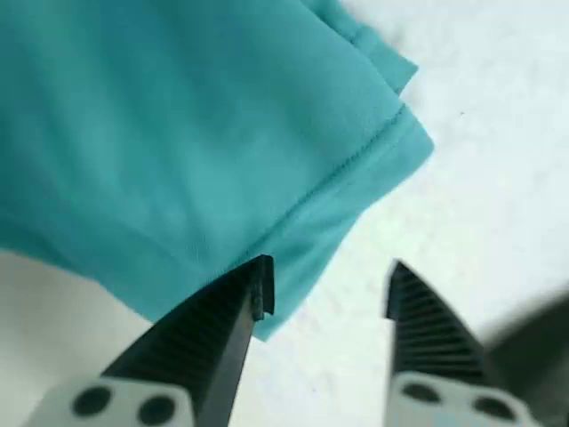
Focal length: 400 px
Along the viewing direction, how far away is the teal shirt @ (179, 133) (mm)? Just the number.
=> 163
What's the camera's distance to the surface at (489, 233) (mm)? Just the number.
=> 181
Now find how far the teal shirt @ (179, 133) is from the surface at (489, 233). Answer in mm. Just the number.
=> 142
